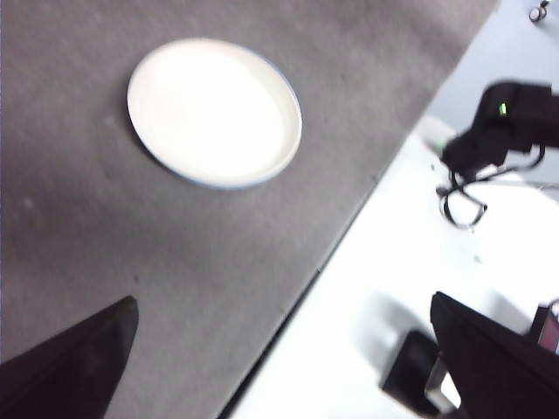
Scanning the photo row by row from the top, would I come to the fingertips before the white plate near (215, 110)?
no
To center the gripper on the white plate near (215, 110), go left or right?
left
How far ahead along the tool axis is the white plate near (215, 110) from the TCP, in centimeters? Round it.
around 40 centimeters
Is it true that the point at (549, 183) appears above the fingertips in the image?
yes
